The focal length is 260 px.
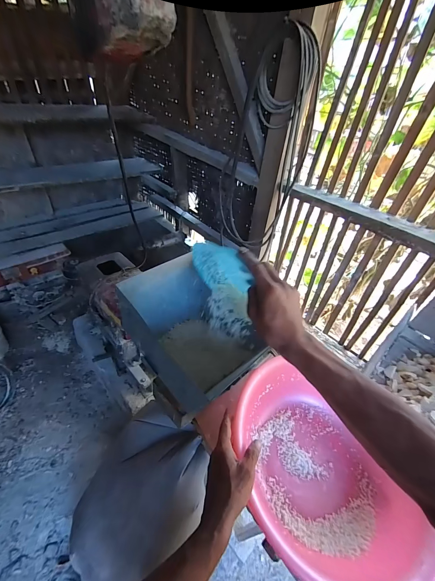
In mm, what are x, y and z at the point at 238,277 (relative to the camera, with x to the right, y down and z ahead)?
(39, -23, 469)

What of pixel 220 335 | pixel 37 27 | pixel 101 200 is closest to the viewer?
pixel 220 335

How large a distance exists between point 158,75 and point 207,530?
66.63 inches

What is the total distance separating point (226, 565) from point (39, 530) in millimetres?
734

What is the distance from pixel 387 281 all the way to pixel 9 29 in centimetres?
192.2

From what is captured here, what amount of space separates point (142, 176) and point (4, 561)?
182.9cm

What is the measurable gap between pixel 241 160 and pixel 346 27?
2.219ft

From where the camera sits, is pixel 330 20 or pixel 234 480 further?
pixel 330 20

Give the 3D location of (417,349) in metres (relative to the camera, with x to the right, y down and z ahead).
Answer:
(0.609, 0.178, 0.785)

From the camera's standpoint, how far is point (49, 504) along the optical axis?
3.506ft

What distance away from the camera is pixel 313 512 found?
0.455 meters

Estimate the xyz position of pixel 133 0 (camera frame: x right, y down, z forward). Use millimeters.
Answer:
(-135, -465, 414)

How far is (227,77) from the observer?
0.997 metres

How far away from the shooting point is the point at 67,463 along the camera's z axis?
1183 mm

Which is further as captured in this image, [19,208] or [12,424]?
[19,208]

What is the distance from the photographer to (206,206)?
4.817 ft

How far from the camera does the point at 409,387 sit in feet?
2.160

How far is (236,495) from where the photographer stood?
1.128 feet

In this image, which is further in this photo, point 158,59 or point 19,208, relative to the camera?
point 19,208

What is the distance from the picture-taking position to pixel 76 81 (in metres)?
1.432

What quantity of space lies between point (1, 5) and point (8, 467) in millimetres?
1969

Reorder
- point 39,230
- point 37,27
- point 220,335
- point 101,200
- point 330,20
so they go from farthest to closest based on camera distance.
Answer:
point 101,200
point 39,230
point 37,27
point 330,20
point 220,335

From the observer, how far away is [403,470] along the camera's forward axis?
25.3 cm
